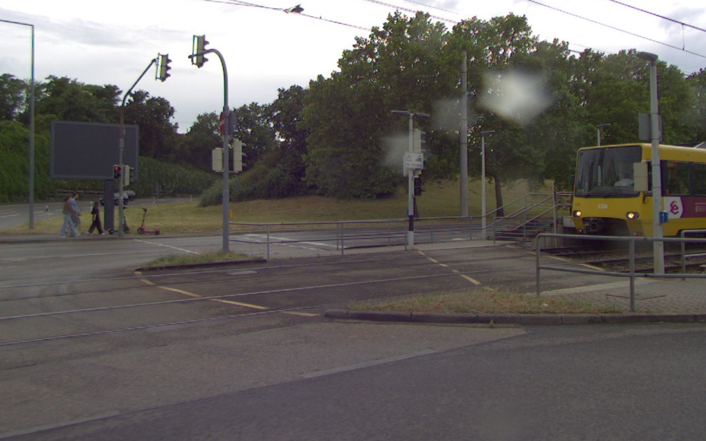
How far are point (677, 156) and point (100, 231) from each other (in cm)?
2300

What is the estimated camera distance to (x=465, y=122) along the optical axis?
50550 mm

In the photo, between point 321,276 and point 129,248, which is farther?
point 129,248

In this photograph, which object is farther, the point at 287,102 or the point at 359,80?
the point at 287,102

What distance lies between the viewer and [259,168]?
64521 mm

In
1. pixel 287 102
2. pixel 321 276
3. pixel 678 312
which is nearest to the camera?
pixel 678 312

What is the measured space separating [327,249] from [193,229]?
12.4 m

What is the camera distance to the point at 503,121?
45.4 metres

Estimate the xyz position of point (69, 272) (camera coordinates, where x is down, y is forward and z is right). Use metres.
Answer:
(1.01, 10.54, -5.66)

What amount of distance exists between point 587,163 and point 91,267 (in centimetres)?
1796

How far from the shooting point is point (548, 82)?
47.3m

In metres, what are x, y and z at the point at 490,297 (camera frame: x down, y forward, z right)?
(0.94, 7.36, 1.75)

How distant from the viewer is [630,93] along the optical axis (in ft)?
172

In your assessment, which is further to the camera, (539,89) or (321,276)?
(539,89)

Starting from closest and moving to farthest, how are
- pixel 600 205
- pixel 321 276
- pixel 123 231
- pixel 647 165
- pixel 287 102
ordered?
pixel 321 276 → pixel 647 165 → pixel 600 205 → pixel 123 231 → pixel 287 102

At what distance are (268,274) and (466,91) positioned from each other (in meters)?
41.6

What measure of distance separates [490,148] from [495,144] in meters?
7.84

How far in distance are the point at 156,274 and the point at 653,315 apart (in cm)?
809

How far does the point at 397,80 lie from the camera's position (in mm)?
38951

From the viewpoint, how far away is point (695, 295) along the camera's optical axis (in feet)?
26.9

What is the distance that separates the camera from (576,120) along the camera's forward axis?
1923 inches

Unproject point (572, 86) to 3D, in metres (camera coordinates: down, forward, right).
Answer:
(-11.97, 52.42, 20.16)

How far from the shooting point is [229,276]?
33.9 feet
